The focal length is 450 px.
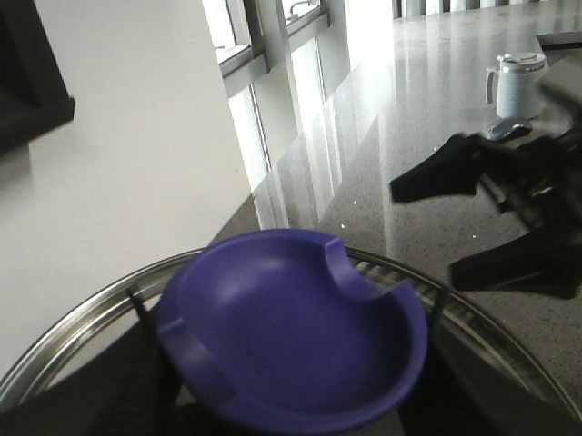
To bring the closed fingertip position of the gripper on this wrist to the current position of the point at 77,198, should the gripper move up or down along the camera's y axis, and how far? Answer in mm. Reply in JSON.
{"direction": "up", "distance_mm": 35}

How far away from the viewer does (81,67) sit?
49.0 cm

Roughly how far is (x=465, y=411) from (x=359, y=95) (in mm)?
1298

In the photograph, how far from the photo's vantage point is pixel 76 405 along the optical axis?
0.07 m

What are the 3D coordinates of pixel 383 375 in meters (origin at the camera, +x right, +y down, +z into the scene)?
(0.021, 0.041, 0.105)

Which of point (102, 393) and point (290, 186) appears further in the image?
point (290, 186)

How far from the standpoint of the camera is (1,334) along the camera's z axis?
1.293 feet

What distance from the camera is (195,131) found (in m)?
0.70

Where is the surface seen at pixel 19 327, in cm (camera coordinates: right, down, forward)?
(-24.9, 11.7, 41.4)

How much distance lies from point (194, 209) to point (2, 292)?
0.32 metres

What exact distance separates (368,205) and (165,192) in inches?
13.76

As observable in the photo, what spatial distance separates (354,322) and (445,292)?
0.297 ft

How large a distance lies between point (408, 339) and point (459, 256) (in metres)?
0.57

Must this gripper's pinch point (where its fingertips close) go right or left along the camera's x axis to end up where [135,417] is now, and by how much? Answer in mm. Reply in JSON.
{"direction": "left", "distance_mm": 33}

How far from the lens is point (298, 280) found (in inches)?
5.00

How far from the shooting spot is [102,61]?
51.8 centimetres

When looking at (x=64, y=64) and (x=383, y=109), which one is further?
(x=383, y=109)

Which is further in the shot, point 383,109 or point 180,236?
point 383,109

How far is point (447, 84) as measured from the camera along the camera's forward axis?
4.259 ft

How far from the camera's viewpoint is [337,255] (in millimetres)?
130

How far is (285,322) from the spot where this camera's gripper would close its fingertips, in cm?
0.3

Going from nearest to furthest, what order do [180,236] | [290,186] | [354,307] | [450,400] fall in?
1. [450,400]
2. [354,307]
3. [180,236]
4. [290,186]

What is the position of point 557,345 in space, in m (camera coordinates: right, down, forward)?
(0.282, 0.154, 0.478)

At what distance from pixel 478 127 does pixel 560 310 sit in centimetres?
56.0

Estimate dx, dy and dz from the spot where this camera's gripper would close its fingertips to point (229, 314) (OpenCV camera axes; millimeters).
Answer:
(-16, -3, 1)

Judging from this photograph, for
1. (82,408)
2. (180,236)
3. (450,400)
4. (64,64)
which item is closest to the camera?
(82,408)

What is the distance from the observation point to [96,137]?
1.676 feet
